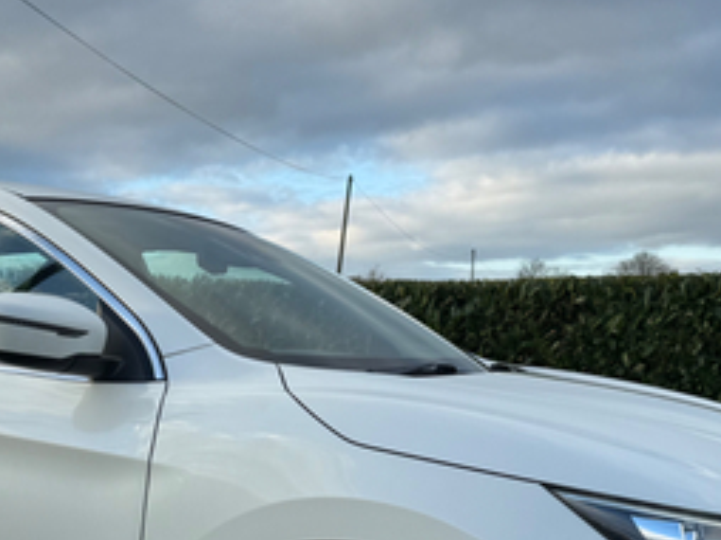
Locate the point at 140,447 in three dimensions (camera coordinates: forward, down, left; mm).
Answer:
(2461, 396, 492)

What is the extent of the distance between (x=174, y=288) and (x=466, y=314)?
5.17 metres

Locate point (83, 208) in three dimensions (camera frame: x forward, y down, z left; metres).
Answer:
(3.09, -0.17, 0.77)

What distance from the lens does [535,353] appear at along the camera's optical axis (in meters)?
7.52

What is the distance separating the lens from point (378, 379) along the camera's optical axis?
254 centimetres

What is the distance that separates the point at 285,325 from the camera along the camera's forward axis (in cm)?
293

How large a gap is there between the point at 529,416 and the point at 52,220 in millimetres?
1335

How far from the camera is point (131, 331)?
261 centimetres

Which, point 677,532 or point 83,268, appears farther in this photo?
point 83,268

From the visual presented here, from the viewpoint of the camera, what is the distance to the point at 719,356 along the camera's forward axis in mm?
6938

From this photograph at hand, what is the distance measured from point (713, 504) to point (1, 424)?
5.16ft

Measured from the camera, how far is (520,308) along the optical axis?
763 cm

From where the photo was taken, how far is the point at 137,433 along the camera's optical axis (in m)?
2.48

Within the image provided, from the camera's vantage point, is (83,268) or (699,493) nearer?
(699,493)

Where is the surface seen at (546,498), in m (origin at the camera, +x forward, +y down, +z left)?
(2.16, 0.43, -0.35)

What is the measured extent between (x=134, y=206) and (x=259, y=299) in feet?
2.00

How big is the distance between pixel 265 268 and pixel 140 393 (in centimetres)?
89

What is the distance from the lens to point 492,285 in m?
7.78

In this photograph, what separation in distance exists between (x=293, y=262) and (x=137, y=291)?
96cm

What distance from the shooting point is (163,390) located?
8.26ft
